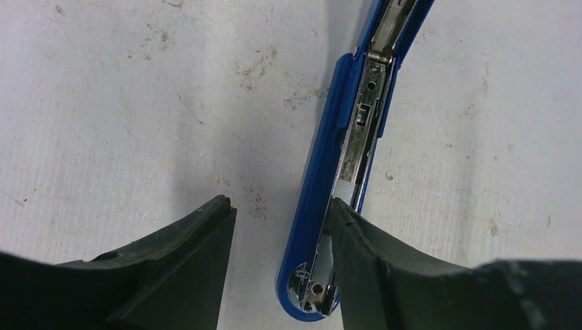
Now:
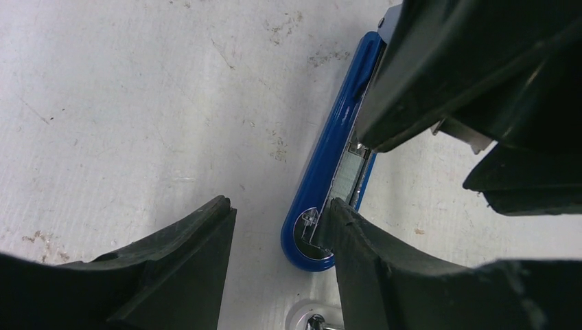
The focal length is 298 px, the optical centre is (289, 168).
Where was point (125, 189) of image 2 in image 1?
hidden
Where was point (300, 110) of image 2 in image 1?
[279, 161]
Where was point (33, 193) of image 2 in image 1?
hidden
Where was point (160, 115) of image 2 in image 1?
[132, 184]
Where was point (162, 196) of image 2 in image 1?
hidden
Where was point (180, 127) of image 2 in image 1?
[153, 195]
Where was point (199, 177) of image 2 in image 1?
hidden
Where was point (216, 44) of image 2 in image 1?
[182, 98]
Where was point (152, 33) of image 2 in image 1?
[112, 95]
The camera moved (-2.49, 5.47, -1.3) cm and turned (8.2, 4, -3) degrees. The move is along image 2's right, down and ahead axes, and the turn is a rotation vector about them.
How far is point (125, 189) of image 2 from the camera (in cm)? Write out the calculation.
Same point in image 1: hidden, so can't triangulate
Estimated depth ≈ 15.3 cm
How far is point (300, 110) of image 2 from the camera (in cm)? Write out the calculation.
Same point in image 1: (279, 161)
Lens distortion: small
Corrected for the turn = (279, 161) rotated by (-8.2, -4, 3) degrees = (257, 203)
Disparity in y = 203 - 110 = 93 px
Pixels from centre = 203 - 168 = 35 px
Depth = (focal length × move down - pixels from centre × move ahead) / disparity = (298 × 5.47 - 35 × (-1.3)) / 93 = (1630.06 - (-45.5)) / 93 = 1675.56 / 93 = 18.0 cm
